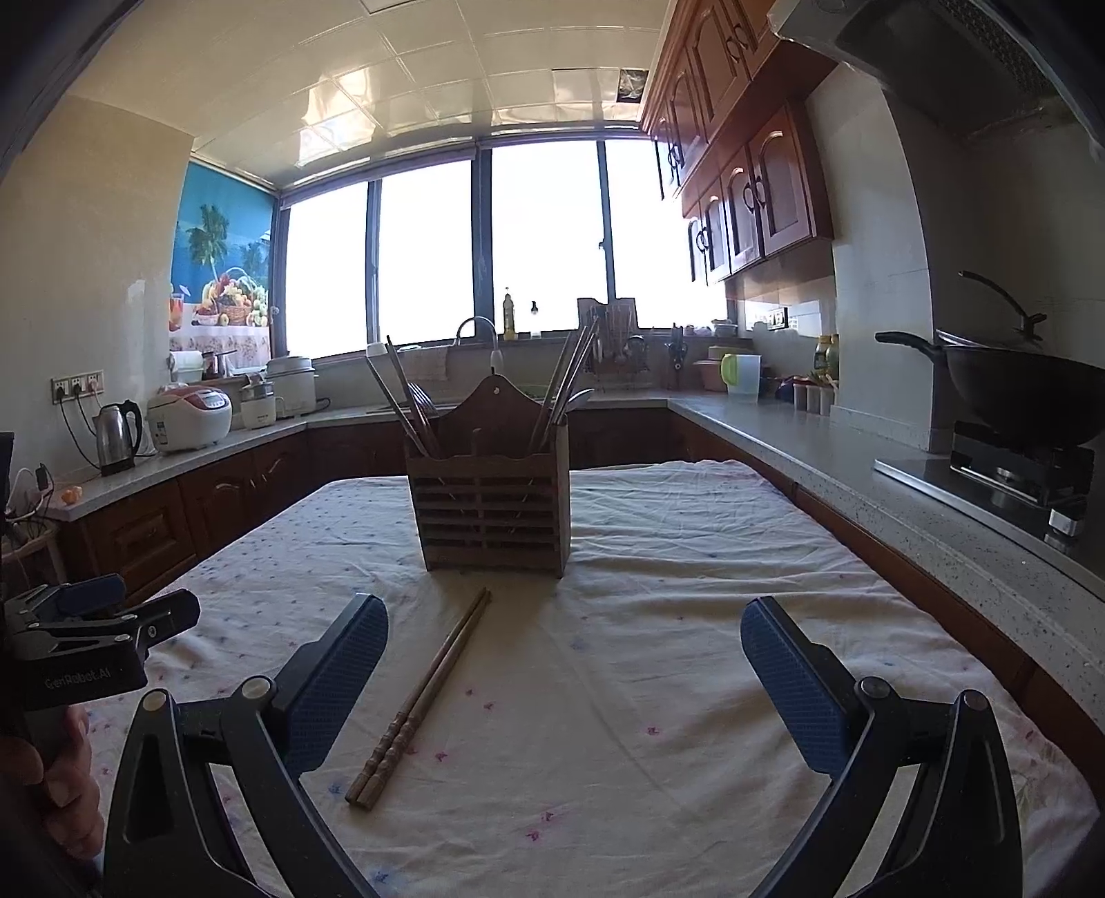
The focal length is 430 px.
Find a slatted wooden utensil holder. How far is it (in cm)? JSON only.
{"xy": [489, 503], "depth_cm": 38.3}
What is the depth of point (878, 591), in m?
0.291
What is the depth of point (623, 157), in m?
1.859
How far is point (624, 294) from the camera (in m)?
2.058
